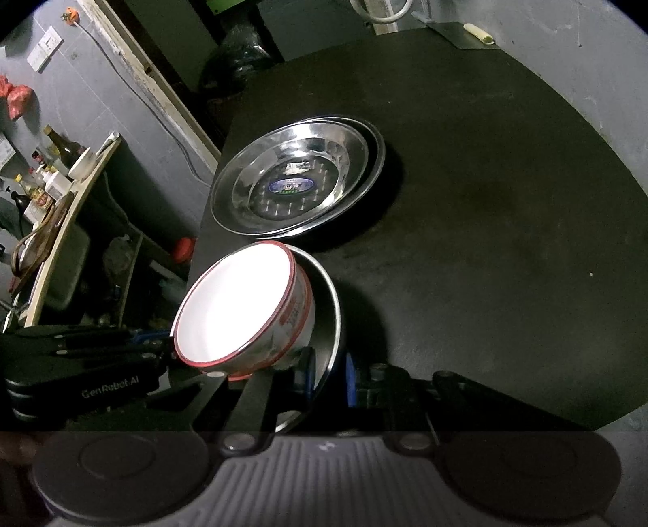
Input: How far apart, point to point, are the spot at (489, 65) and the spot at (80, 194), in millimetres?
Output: 1094
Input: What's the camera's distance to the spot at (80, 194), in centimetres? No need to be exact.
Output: 68
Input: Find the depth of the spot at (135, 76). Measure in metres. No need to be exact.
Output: 0.64
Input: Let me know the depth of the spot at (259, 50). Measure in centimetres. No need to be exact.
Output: 136
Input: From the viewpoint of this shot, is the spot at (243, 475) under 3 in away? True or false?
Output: true
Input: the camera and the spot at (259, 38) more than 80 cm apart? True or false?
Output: true
